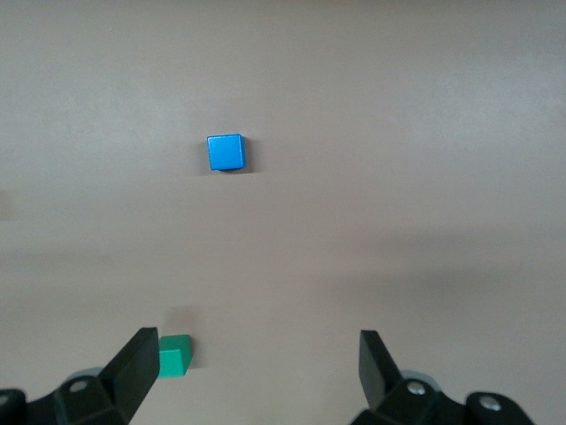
| the surface at (254, 390) rearward offset from the blue cube located at (225, 153) (centimetres) | 11 |
| depth at the surface at (489, 249) (centimetres) | 58 |
